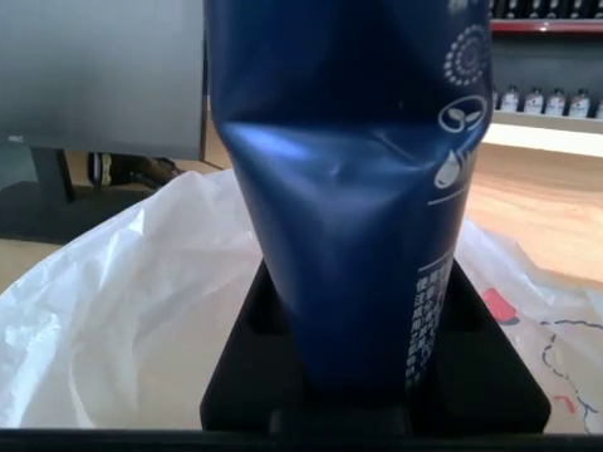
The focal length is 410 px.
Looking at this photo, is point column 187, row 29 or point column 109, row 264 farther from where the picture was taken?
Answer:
point column 187, row 29
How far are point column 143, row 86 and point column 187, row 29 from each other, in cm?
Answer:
9.0 centimetres
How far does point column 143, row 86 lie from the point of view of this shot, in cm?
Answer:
53.3 centimetres
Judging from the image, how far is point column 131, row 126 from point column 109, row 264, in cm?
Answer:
43.3 centimetres
